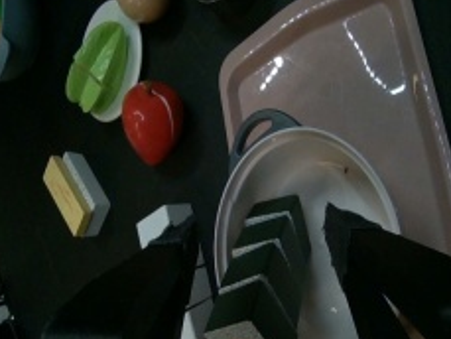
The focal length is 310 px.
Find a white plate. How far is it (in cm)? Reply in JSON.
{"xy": [132, 50], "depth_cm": 32.6}
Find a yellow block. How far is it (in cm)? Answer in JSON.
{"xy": [73, 190], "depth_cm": 33.8}
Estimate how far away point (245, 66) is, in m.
0.264
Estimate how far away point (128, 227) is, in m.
0.337
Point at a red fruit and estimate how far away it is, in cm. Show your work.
Pixel: (152, 121)
Endpoints: (123, 123), (182, 123)
Span in pixels = 182 - 123 = 59 px
True span ~ 5.2 cm
Distance = focal length * true span / span in pixels = 310 * 5.2 / 59 = 27.3 cm
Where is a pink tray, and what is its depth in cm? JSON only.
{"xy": [369, 56], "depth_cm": 22.4}
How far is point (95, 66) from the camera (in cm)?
31.8
